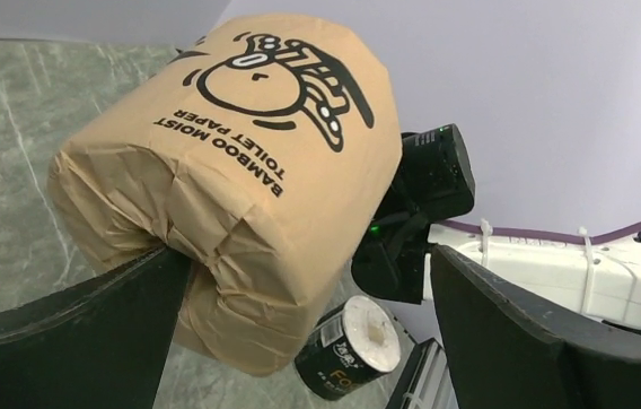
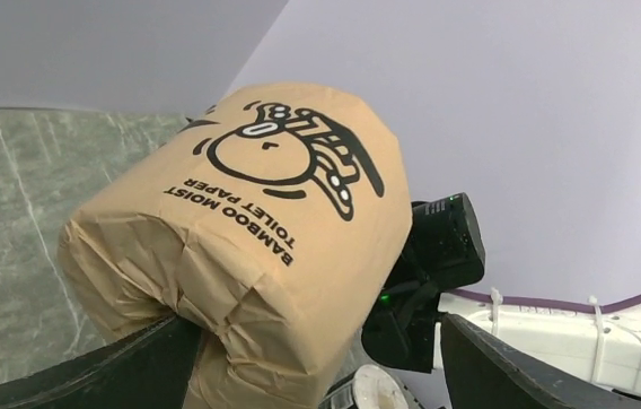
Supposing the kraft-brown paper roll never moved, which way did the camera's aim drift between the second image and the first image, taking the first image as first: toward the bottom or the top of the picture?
the top
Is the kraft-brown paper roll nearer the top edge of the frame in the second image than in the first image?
no
